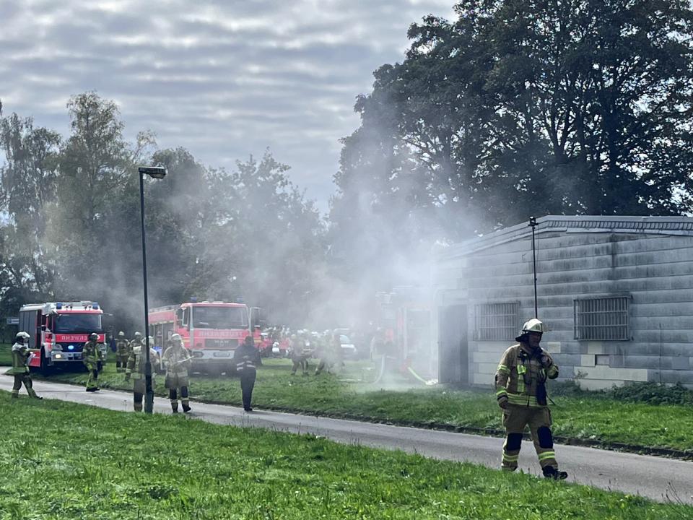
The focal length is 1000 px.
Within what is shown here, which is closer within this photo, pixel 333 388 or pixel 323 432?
pixel 323 432

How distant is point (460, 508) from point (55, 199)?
67.5 metres

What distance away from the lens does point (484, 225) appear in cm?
4284

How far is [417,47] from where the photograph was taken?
48.6 meters

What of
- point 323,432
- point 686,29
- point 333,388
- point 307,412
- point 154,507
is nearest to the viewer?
point 154,507

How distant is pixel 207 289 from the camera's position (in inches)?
2356

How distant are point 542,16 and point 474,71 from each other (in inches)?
149

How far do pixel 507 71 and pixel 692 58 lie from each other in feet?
23.9

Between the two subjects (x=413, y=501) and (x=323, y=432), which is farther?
(x=323, y=432)

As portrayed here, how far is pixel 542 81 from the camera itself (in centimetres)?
4100

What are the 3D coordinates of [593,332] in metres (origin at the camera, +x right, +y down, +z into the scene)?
(5.70, 1.67, 23.16)

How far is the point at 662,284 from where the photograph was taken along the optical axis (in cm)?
2138

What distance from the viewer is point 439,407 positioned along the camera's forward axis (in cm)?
2056

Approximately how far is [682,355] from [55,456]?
13334mm

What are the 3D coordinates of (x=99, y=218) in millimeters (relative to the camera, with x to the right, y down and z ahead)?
(-15308, -2577, 62375)

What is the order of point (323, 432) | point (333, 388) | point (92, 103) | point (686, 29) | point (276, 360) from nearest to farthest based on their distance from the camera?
point (323, 432) → point (333, 388) → point (686, 29) → point (276, 360) → point (92, 103)

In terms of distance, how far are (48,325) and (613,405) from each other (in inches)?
1085

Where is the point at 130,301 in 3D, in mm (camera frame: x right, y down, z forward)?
(-12867, 2470, 59781)

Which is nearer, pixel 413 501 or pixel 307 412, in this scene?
pixel 413 501

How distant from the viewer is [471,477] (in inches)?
422

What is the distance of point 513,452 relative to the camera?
11.3 m

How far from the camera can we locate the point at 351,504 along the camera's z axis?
29.4 ft

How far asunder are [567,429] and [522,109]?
87.8 ft
